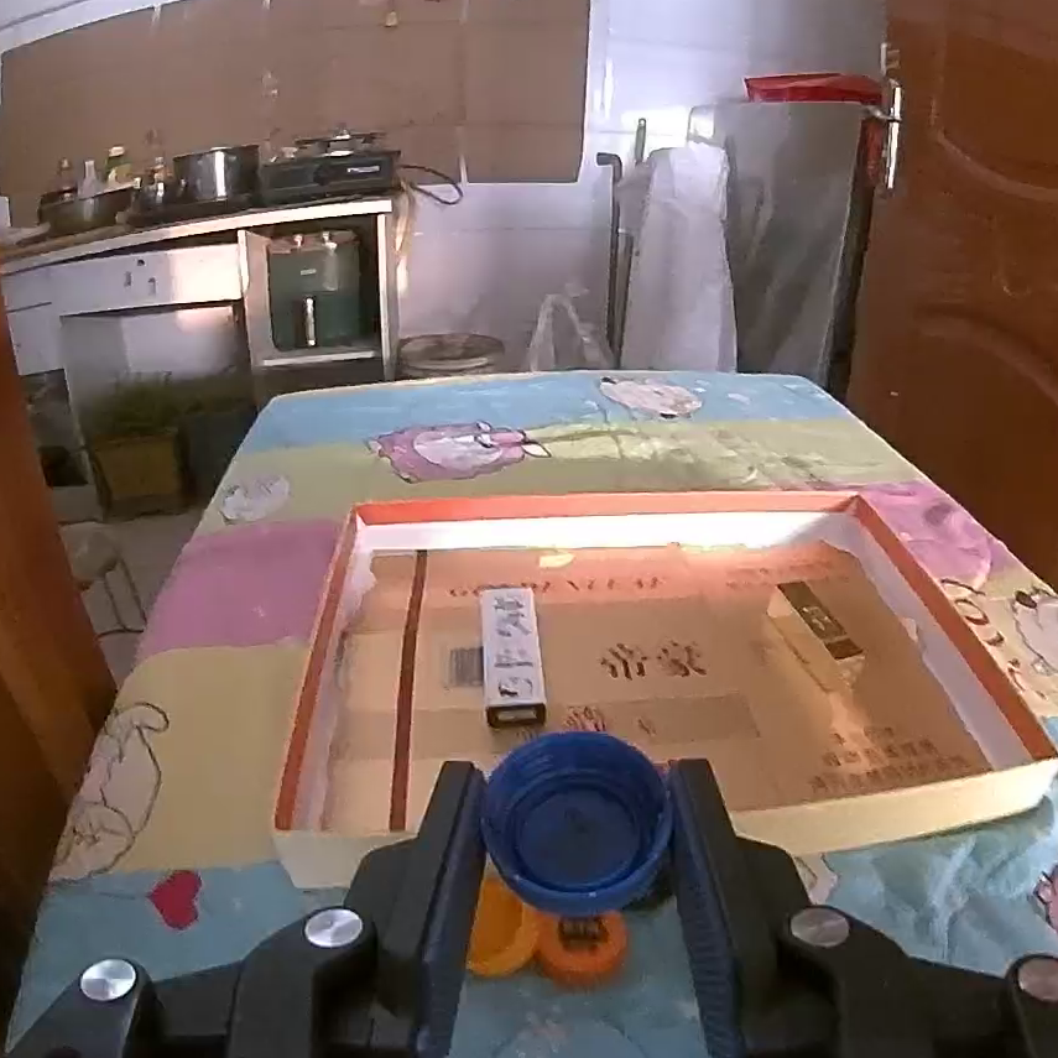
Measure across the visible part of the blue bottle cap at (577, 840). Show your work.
Actual size ≈ 3.0 cm
Opposite edges: (577, 731), (577, 921)
Size in pixels = 921 − 731 = 190 px
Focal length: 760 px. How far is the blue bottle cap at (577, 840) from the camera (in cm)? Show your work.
Depth = focal length × actual size / size in pixels = 760 × 3.0 / 190 = 12.0 cm
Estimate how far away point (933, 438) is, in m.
0.98
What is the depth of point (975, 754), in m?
0.30
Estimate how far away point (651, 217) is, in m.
1.42
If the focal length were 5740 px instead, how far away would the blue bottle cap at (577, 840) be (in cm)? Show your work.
Depth = focal length × actual size / size in pixels = 5740 × 3.0 / 190 = 90.6 cm
